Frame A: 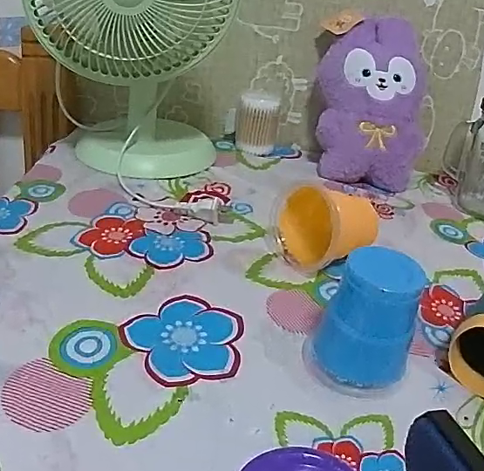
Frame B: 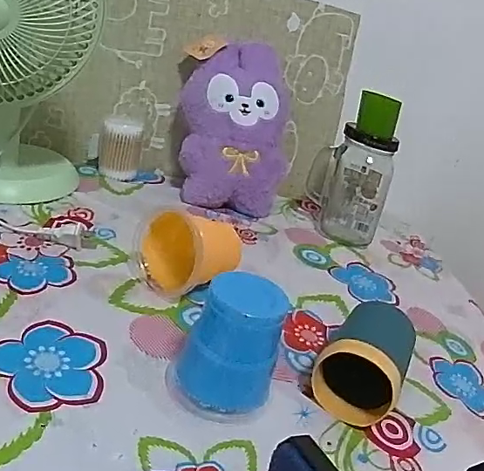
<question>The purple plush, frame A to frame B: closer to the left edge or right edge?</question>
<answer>left edge</answer>
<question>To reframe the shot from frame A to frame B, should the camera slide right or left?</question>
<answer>right</answer>
